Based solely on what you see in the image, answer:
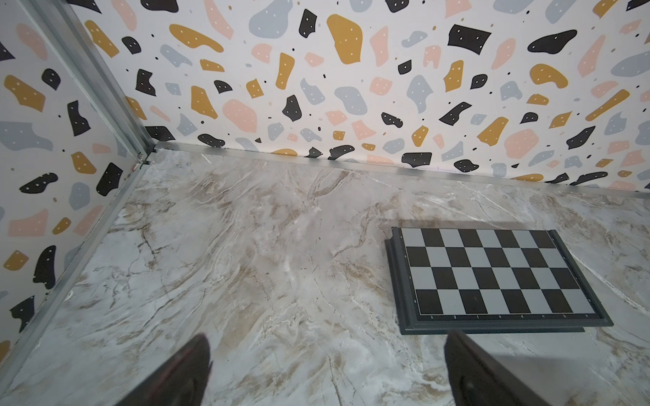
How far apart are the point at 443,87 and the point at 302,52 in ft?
0.698

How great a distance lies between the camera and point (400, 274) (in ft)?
0.965

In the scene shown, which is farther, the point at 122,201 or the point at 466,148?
the point at 466,148

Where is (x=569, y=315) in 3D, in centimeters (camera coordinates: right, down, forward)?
(29.3, 12.6, 28.0)

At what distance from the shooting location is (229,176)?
41.0 cm

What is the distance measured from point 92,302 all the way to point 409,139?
508 mm

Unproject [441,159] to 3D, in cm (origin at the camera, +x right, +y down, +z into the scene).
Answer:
(22.6, -7.7, 46.1)

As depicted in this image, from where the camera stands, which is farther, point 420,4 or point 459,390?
point 420,4

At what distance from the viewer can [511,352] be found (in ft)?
0.942

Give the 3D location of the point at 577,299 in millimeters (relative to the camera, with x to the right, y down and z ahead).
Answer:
(315, 113, 291)

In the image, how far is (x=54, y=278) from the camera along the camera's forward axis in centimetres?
34.1

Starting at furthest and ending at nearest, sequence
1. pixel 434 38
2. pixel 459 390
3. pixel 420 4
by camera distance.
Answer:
1. pixel 434 38
2. pixel 420 4
3. pixel 459 390

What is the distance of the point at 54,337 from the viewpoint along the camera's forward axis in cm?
26.6

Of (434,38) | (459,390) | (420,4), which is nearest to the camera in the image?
(459,390)

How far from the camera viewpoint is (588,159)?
1.450ft

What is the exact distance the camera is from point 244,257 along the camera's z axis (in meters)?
0.332

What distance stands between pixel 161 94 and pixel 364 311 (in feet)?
1.454

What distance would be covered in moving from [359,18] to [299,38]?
0.081 metres

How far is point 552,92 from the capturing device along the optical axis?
0.354 metres

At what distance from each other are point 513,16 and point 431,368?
404 mm

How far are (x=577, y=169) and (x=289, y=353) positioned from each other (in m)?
0.606

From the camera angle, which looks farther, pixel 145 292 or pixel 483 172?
pixel 483 172

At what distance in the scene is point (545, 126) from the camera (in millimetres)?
396
